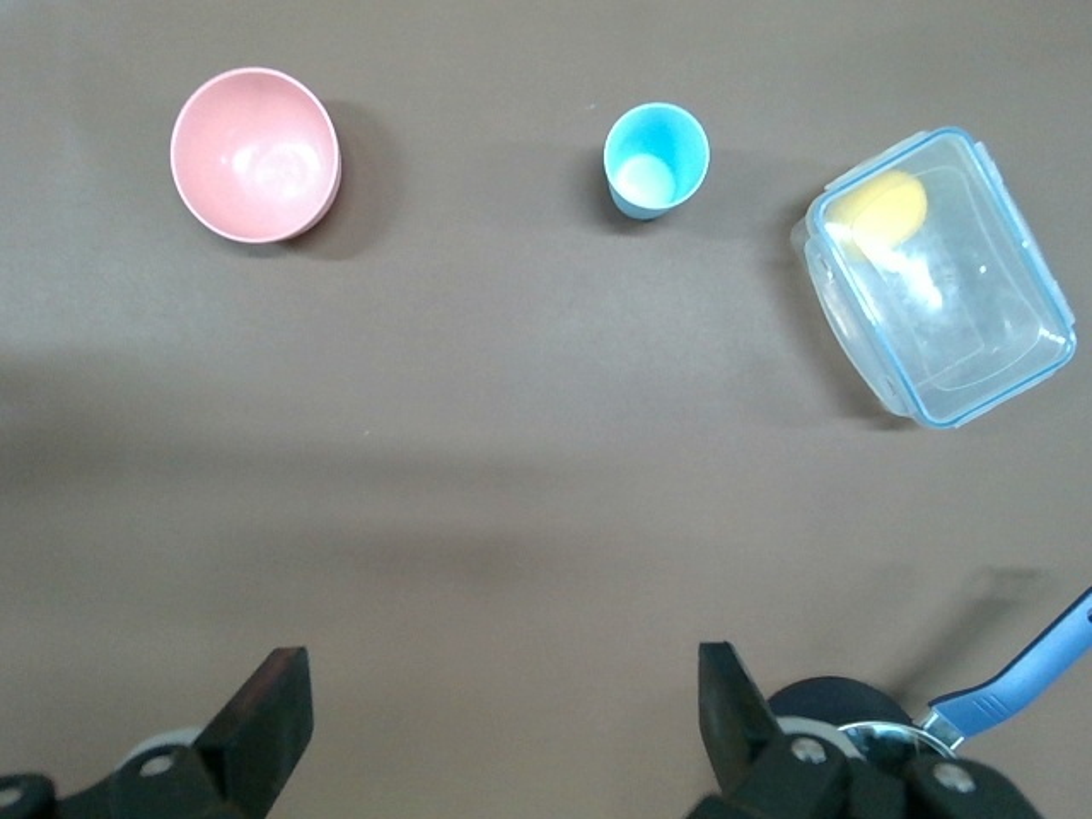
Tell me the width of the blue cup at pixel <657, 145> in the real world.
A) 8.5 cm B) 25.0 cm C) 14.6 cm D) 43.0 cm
A
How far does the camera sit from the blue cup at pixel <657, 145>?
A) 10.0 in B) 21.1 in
B
